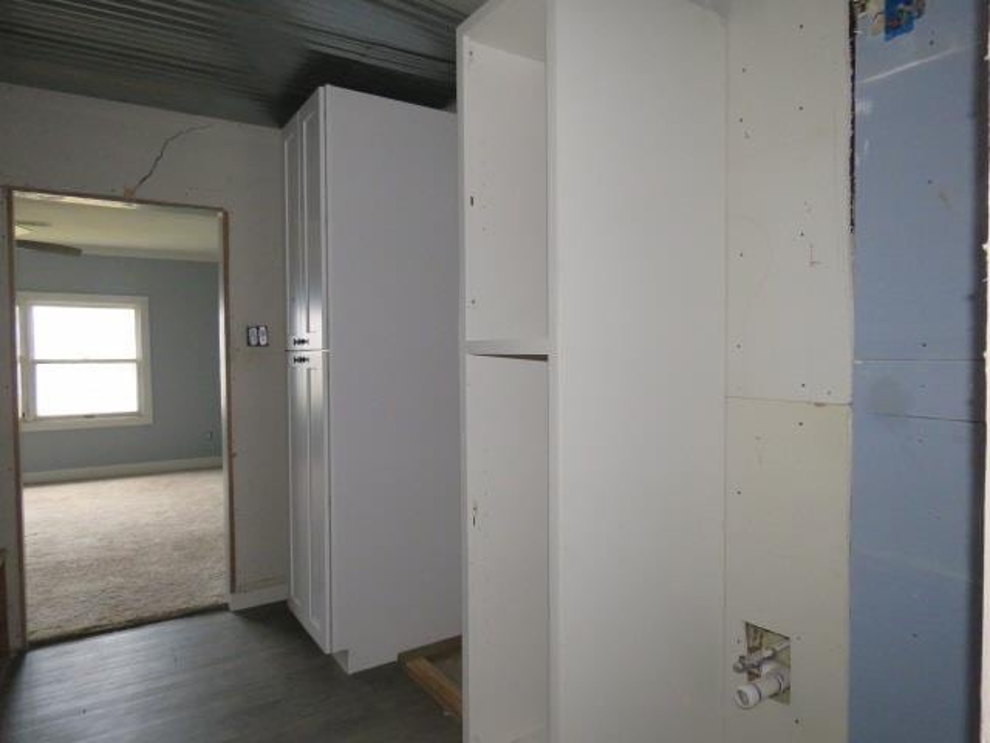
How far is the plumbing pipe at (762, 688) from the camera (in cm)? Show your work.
Endpoints: (735, 696), (789, 672)
True span ~ 12.2 cm
Span in the image = sqrt((789 - 735)**2 + (696 - 672)**2) = 59 px
Focal length ~ 610 px
Distance = focal length * true span / span in the image = 610 * 12.2 / 59 = 126.1 cm
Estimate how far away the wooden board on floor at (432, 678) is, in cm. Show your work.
Endpoints: (458, 637), (458, 720)
True span ~ 32.5 cm
Span in the image = 720 - 637 = 83 px
Distance = focal length * true span / span in the image = 610 * 32.5 / 83 = 238.9 cm
